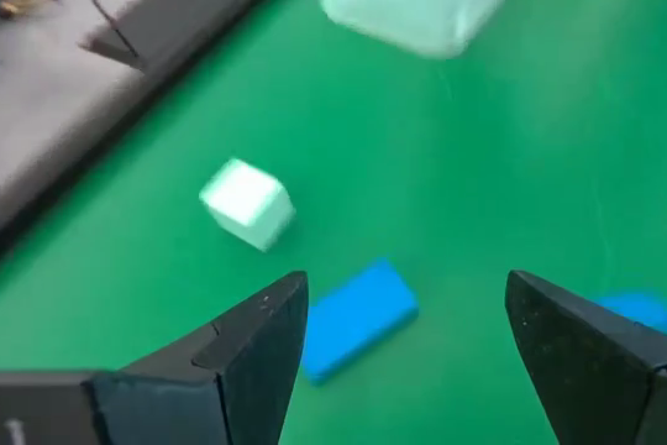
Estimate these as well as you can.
**In Hebrew reading order, which of the blue bar at 357,318 or the mint cube at 246,203 would be read last?**
The mint cube.

**Should I advise someone starting from the mint cube at 246,203 to search to the right in the image for the blue bar at 357,318?**
Yes.

